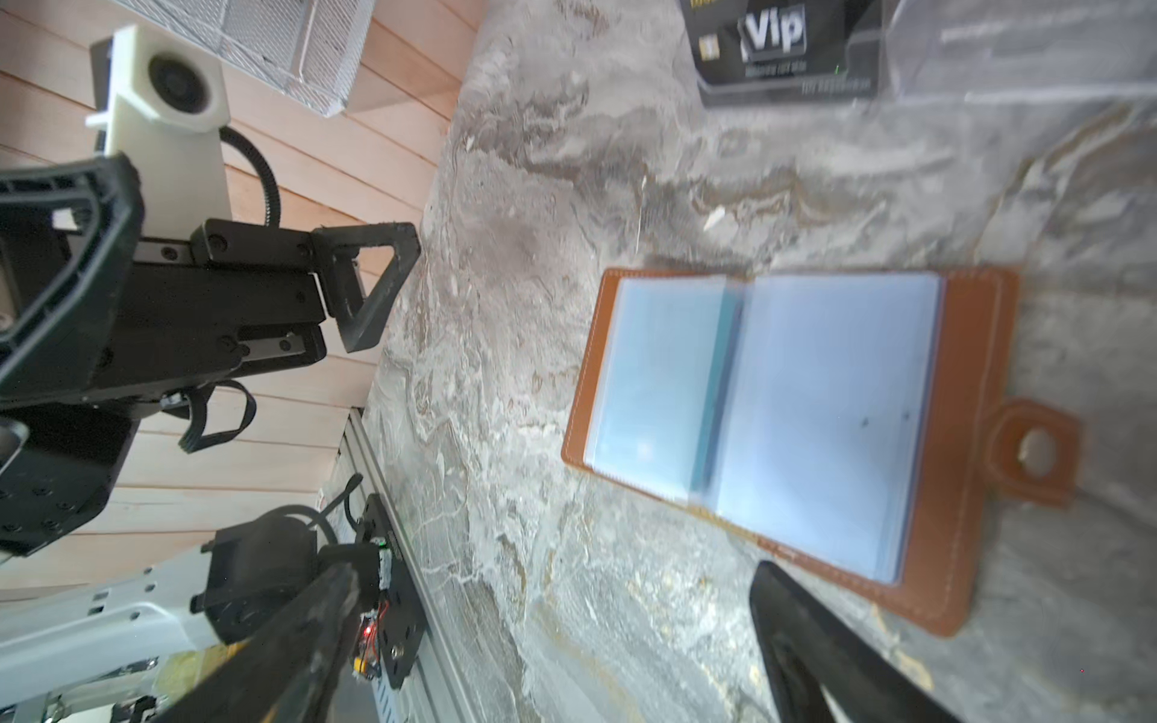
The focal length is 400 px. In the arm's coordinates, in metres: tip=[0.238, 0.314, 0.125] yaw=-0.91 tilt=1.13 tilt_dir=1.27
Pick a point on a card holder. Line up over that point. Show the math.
Card holder: at (1026, 465)
Spot straight below the gripper: (759, 556)
Gap right in the picture: about 0.080 m
Gap up in the picture: about 0.023 m
Picture right, in the arm's axes = (cos(yaw), sin(yaw)) = (cos(-0.91), sin(-0.91)) = (0.614, -0.790)
Picture up, in the arm's axes = (-sin(yaw), cos(yaw)) = (0.790, 0.614)
Move = gap right * picture right + gap up * picture up = 0.080 * (0.614, -0.790) + 0.023 * (0.790, 0.614) = (0.067, -0.049) m
Target = tip + move = (0.238, 0.314) + (0.067, -0.049) = (0.305, 0.265) m
Distance to move = sqrt(0.067^2 + (-0.049)^2) = 0.083 m
Lined up before moving (within 0.02 m)? 0.083 >= 0.02, so no
